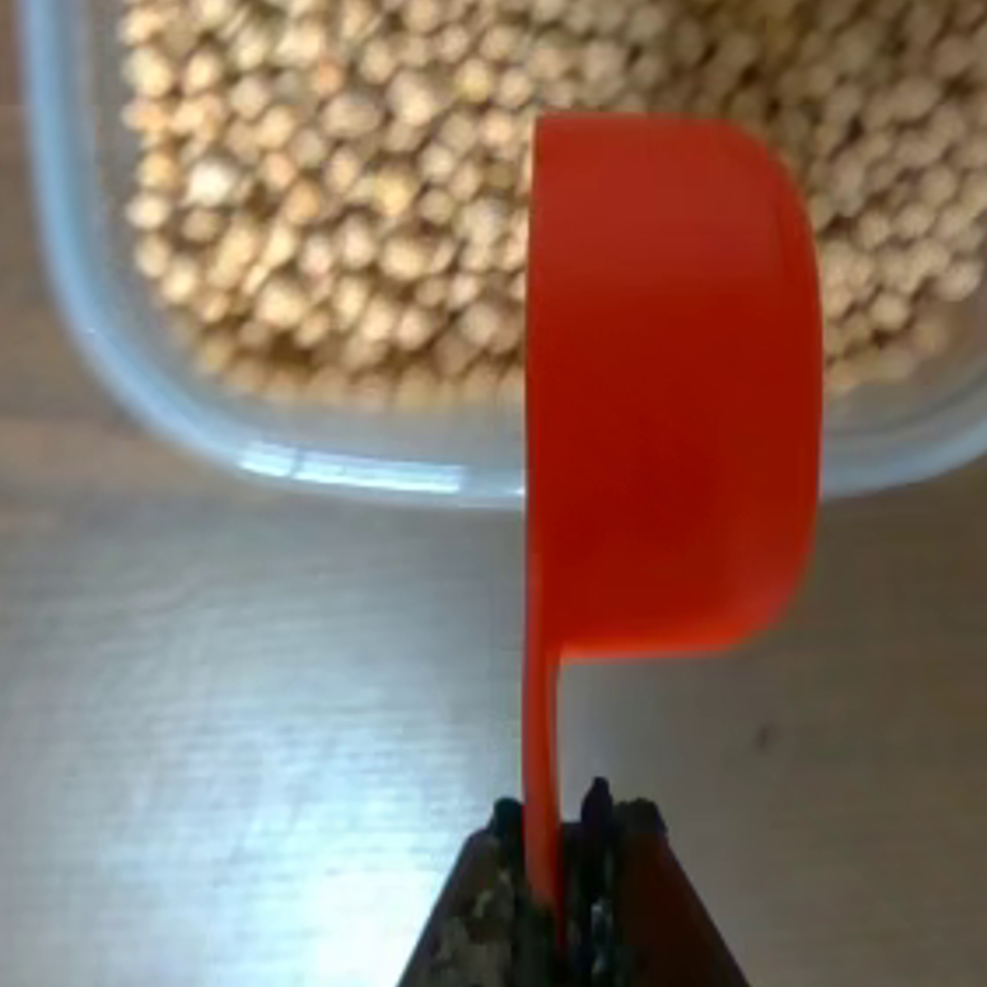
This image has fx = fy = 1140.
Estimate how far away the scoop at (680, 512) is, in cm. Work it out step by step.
Actual size ≈ 2.7 cm
Edges: (529, 511), (812, 514)
Size in pixels = √((812 - 529)² + (514 - 511)²) = 283 px
Distance from the camera = focal length · actual size / size in pixels = 1140 · 2.7 / 283 = 10.9 cm
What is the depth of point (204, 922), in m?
0.273
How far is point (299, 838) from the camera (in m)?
0.268
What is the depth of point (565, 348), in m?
0.104
